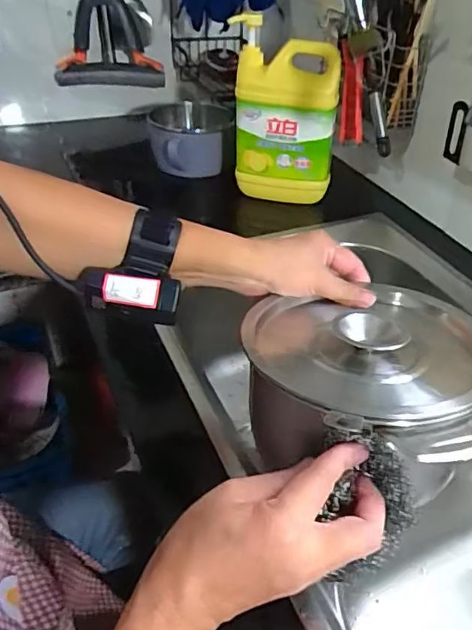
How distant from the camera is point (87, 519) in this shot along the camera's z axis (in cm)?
67.9

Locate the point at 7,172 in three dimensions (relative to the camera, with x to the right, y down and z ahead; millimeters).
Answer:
(-163, -103, 410)

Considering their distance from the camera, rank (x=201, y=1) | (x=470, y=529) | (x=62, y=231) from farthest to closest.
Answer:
(x=201, y=1) → (x=470, y=529) → (x=62, y=231)

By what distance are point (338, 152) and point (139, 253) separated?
63.9 centimetres

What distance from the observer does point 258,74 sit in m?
0.74

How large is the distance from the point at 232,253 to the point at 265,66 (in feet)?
1.40

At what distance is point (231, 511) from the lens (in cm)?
28.9

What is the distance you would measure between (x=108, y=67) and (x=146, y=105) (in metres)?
0.10

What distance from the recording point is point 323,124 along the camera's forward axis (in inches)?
29.56

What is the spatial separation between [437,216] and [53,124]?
752 millimetres

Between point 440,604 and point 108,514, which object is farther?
point 108,514

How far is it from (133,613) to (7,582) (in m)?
0.14

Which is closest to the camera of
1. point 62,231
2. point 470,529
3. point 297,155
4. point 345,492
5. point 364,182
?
point 345,492

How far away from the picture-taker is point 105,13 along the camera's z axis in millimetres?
995

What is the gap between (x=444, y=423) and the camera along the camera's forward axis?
1.040ft

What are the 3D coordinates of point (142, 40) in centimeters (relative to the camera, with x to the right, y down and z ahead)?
(-16.5, -50.3, 101.5)

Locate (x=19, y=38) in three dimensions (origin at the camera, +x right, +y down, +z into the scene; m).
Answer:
(-0.376, -0.488, 1.002)

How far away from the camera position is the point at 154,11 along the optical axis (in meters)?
1.05

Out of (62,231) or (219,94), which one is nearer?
(62,231)

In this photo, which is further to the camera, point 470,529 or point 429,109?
point 429,109

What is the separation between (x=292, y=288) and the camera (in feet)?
1.48

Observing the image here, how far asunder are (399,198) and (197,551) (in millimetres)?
719

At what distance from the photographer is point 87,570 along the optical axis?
0.64 meters
